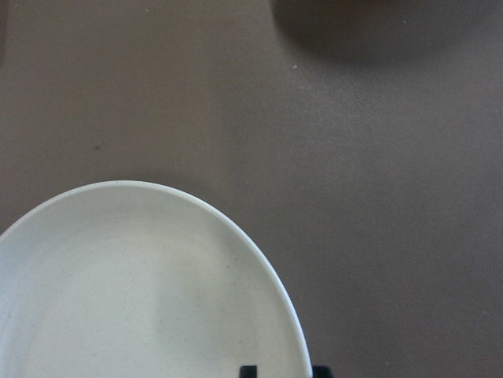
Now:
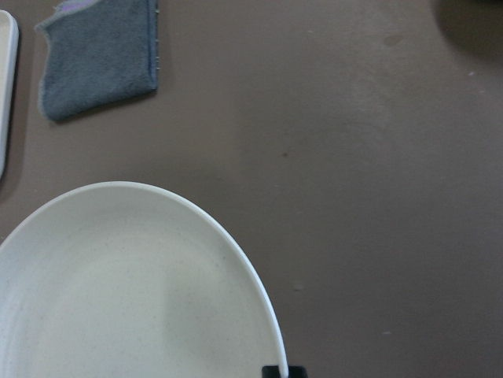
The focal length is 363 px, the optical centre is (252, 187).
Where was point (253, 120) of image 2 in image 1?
[70, 107]
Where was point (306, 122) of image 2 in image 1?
[123, 112]
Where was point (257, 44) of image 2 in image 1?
[89, 21]
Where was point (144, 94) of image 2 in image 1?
out of view
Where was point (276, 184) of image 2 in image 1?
[81, 181]
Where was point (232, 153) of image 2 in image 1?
[43, 143]
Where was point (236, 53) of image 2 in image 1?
[66, 30]
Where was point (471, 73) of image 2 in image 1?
[292, 67]
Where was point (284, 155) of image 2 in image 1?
[95, 148]
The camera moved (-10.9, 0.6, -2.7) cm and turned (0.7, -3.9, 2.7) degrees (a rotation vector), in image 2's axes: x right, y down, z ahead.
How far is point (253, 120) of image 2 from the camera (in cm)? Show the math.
Match in image 1: (70, 107)
Lens distortion: small
Corrected for the turn = (70, 107) rotated by (-0.7, 3.9, -2.7) degrees = (97, 122)
Shift in x = 97 − 253 = -156 px
Pixels from centre = 97 − 252 = -155 px
Depth = (focal length × move right − pixels from centre × move ahead) ÷ shift = (363 × (-10.9) − (-155) × (-2.7)) ÷ (-156) = (-3956.7 − 418.5) ÷ (-156) = -4375.2 ÷ (-156) = 28.0 cm
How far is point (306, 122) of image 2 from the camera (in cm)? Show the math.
Match in image 1: (123, 112)
Lens distortion: small
Corrected for the turn = (123, 112) rotated by (-0.7, 3.9, -2.7) degrees = (147, 124)
Shift in x = 147 − 306 = -159 px
Pixels from centre = 147 − 252 = -105 px
Depth = (focal length × move right − pixels from centre × move ahead) ÷ shift = (363 × (-10.9) − (-105) × (-2.7)) ÷ (-159) = (-3956.7 − 283.5) ÷ (-159) = -4240.2 ÷ (-159) = 26.7 cm
